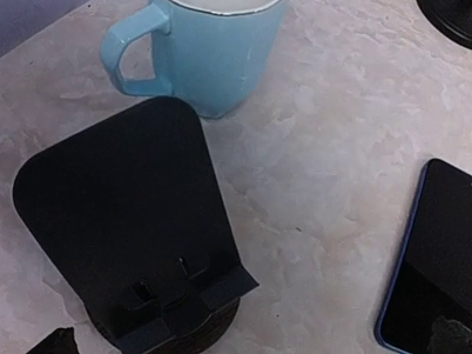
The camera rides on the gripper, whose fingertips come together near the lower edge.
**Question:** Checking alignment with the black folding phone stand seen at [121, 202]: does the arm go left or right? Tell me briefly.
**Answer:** Pretty sure it's left.

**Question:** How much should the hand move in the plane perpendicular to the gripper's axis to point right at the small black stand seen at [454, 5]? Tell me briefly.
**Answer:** Translate 8.7 inches to the right and 2.0 inches up.

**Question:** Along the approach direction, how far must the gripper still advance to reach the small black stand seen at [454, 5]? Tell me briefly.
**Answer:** 14.1 inches more.

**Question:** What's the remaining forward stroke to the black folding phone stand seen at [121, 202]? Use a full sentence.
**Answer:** The black folding phone stand seen at [121, 202] is 2.0 inches ahead.

